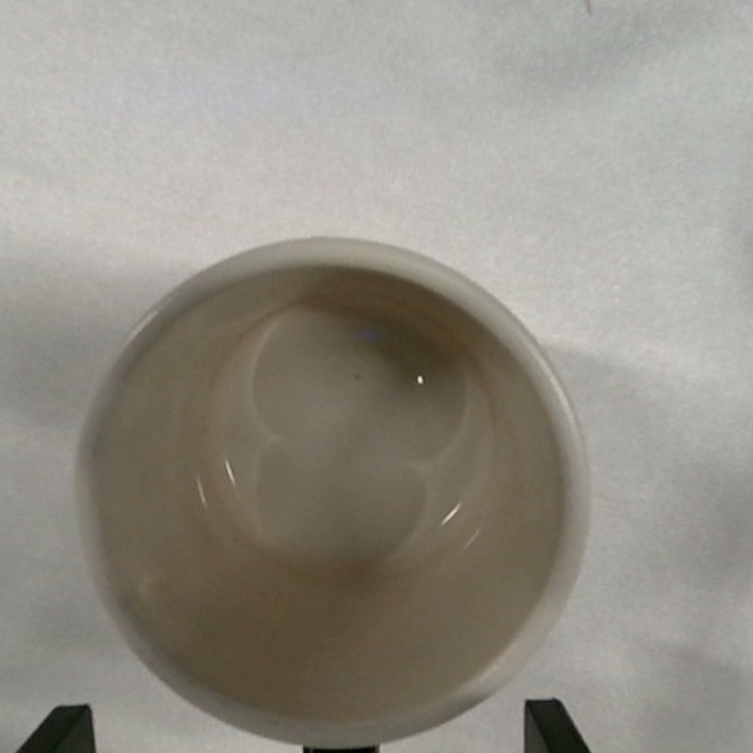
> Tell me: right or left, which way does the cloth at (697, 185) have to move to be centred across the width of the photo?
left
> To end up at the cloth at (697, 185), should the cup be nudged left or right?
right
> Is the cup narrow enough to fit between gripper fingers opened all the way to 53mm? Write 1 for yes and 0 for no.
0
> To bring the cloth at (697, 185) over to the cup, does the robot need to move it down or up in the image?
down
